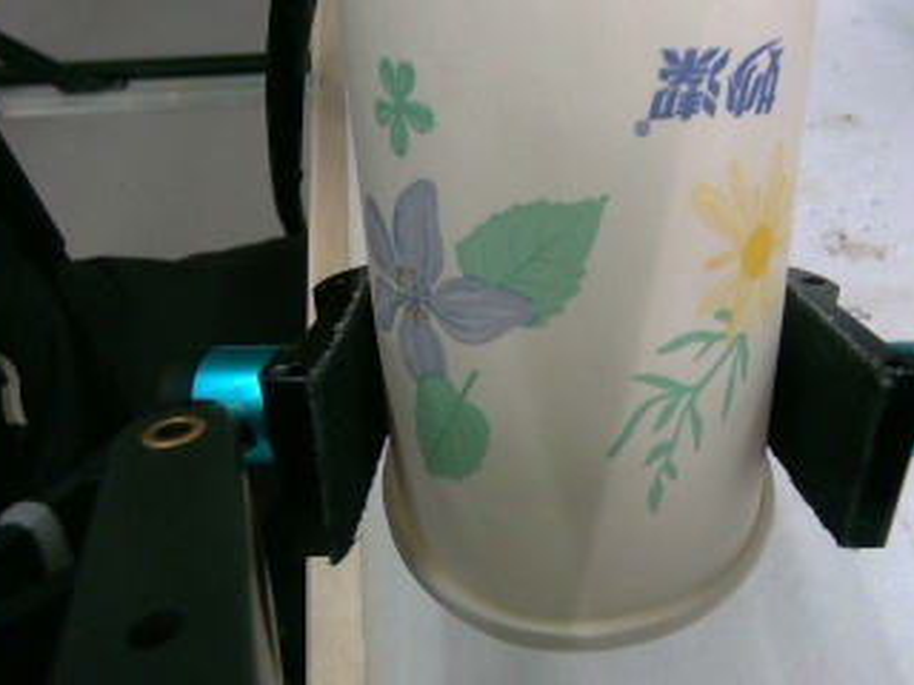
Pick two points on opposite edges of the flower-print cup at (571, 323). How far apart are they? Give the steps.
Physical size ≈ 5.2 cm
Endpoints: (378, 323), (778, 323)
Size in the image = 778 − 378 = 400 px
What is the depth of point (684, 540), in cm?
8.3
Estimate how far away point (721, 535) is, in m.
0.087
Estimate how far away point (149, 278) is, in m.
0.339
